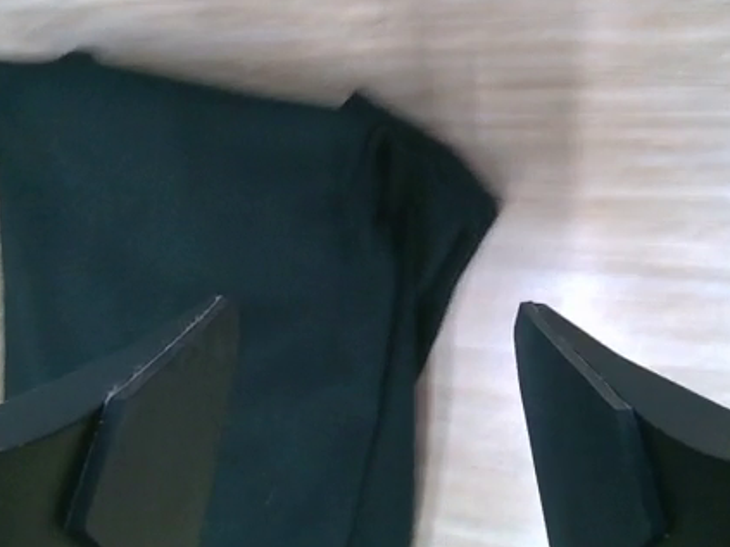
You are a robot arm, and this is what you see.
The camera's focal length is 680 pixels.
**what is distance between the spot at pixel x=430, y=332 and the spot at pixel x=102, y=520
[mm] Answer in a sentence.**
Between the spot at pixel x=430, y=332 and the spot at pixel x=102, y=520, the distance is 162 mm.

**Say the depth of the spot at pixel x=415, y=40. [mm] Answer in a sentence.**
The spot at pixel x=415, y=40 has a depth from the camera of 209 mm.

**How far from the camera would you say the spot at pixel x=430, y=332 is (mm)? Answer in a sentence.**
From the lens, the spot at pixel x=430, y=332 is about 234 mm away.

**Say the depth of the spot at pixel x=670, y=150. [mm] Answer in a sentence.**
Along the camera's viewing axis, the spot at pixel x=670, y=150 is 193 mm out.

